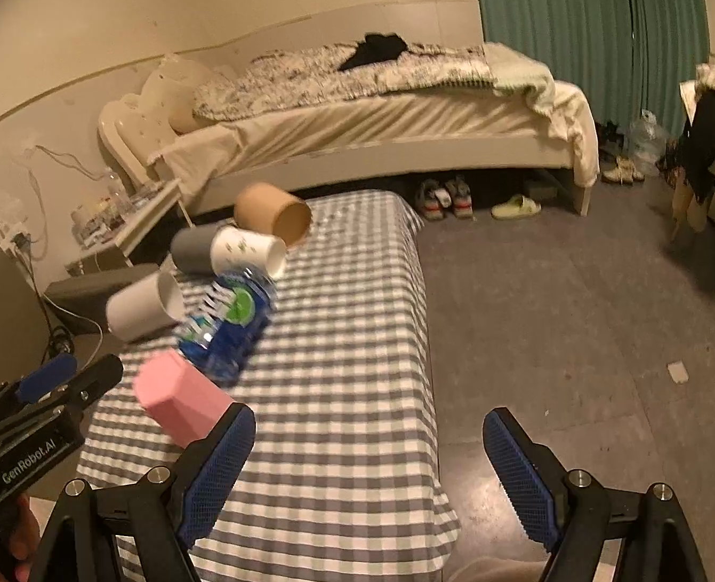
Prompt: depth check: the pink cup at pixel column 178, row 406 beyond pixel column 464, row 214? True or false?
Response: False

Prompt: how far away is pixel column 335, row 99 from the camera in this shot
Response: 1125 millimeters

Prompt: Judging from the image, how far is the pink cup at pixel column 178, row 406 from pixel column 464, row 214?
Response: 1370 millimeters

